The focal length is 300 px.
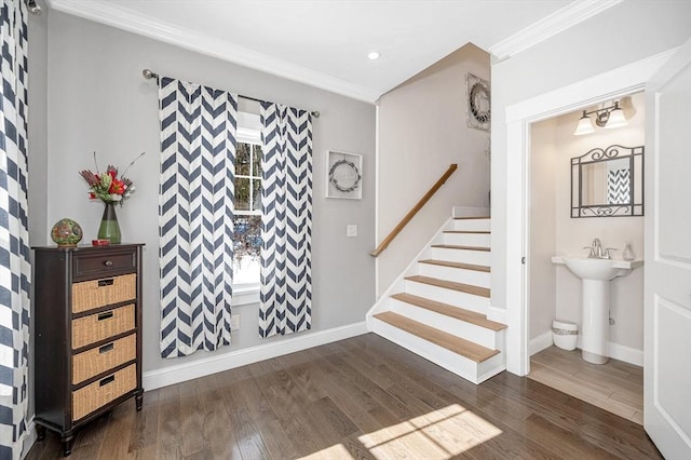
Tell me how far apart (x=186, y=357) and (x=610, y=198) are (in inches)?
149

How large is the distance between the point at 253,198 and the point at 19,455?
1979 mm

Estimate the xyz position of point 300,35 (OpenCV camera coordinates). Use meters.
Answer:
(-0.34, -1.48, 2.28)

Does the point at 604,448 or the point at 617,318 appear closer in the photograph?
the point at 604,448

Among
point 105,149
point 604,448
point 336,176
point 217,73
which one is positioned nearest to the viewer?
point 604,448

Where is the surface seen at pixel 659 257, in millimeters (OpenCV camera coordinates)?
(1604, 141, 1538)

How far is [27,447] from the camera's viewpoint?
157cm

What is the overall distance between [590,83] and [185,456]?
3.22 meters

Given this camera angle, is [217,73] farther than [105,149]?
Yes

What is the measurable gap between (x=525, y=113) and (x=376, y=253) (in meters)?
1.82

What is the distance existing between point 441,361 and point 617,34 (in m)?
2.55

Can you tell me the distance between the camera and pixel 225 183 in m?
2.37

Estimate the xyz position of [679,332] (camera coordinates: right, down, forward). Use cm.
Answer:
(154, 47, 138)

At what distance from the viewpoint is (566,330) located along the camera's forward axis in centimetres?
281

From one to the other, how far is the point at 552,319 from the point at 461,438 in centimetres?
188

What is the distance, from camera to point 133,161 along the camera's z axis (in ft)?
6.91

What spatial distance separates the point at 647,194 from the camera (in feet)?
5.35

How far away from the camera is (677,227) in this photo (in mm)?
1398

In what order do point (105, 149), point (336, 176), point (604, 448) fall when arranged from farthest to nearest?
point (336, 176)
point (105, 149)
point (604, 448)

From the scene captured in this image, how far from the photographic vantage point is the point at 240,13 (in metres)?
2.04

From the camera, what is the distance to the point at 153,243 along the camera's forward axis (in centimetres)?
218

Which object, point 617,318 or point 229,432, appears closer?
point 229,432

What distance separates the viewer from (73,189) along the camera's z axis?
192cm
